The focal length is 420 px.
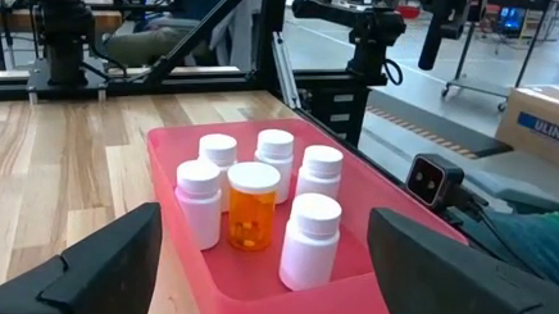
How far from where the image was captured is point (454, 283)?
0.077 m

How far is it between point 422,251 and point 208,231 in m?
0.286

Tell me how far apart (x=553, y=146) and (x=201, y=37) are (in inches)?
121.83

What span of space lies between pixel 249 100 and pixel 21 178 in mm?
412

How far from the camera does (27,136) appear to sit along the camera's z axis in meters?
0.517

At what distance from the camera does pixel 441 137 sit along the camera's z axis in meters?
3.335

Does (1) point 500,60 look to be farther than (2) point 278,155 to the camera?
Yes

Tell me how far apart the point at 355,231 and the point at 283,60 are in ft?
1.444

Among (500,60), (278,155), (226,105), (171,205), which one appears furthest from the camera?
(500,60)

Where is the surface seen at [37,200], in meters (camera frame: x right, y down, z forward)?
(-0.243, 0.044, 0.393)

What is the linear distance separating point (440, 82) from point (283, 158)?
4426 mm

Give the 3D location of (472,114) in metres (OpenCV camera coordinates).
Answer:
(1.689, -0.375, 3.860)

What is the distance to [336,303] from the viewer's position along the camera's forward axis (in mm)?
258

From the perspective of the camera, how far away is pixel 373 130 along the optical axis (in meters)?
3.343

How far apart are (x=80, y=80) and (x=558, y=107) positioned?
3233 millimetres

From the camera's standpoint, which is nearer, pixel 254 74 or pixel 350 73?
pixel 254 74

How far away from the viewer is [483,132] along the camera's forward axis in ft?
11.537

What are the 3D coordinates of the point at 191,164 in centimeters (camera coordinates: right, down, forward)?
(-7.5, 0.6, 34.8)

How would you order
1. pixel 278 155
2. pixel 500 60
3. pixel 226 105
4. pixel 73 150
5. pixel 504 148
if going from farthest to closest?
pixel 500 60 → pixel 504 148 → pixel 226 105 → pixel 73 150 → pixel 278 155

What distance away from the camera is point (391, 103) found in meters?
3.859

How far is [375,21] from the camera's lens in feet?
2.861

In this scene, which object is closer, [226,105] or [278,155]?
[278,155]

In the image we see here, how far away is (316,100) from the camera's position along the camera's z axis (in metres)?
0.872
